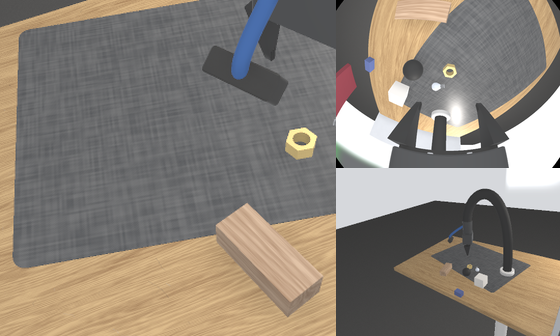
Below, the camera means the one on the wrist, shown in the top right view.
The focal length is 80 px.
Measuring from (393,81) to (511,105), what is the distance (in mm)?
555

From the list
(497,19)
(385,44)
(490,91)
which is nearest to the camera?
(497,19)

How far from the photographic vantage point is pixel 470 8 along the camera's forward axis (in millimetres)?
124

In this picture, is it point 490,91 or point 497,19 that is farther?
point 490,91

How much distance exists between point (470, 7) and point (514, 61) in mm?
200

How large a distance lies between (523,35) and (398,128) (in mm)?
343

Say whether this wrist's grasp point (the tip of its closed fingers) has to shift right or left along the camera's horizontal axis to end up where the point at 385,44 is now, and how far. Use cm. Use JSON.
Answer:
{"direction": "left", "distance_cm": 18.2}

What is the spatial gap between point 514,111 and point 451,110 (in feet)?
7.951

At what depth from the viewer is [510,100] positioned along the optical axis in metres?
0.318

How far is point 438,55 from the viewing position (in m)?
0.202

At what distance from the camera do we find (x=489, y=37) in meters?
0.165

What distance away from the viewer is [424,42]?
0.179m

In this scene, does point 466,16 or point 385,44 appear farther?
point 385,44

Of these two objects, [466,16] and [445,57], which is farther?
[445,57]

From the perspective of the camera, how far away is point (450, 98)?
30.0 cm

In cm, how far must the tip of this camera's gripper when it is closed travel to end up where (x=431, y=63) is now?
13.2

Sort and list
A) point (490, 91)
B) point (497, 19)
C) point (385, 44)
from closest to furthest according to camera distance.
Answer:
point (497, 19) < point (385, 44) < point (490, 91)

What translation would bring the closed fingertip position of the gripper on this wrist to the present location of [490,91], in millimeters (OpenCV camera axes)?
(152, -5, 151)

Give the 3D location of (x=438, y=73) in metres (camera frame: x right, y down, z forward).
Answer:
(-0.028, -0.030, 0.235)

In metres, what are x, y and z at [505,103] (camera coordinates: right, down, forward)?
(0.274, 0.091, 0.326)

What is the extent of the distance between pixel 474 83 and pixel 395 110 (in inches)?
16.62

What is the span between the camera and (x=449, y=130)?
0.528 m

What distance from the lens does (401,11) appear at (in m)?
0.100

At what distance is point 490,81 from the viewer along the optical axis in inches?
9.86

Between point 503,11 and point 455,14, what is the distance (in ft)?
0.404

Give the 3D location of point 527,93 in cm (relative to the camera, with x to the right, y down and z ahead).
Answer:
(187.0, 23.4, 130.8)
